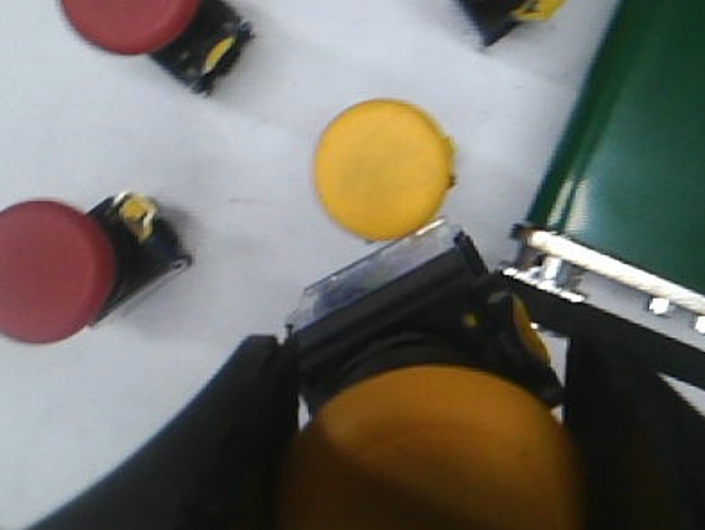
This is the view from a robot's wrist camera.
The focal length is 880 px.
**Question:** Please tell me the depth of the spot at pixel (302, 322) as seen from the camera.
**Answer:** 14.6 cm

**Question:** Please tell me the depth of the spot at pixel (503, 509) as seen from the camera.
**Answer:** 10.3 cm

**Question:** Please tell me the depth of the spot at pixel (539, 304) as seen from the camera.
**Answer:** 23.8 cm

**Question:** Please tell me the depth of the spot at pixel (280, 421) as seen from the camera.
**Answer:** 11.5 cm

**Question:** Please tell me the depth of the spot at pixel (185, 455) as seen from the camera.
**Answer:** 9.0 cm

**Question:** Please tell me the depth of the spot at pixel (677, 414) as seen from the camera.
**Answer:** 9.7 cm

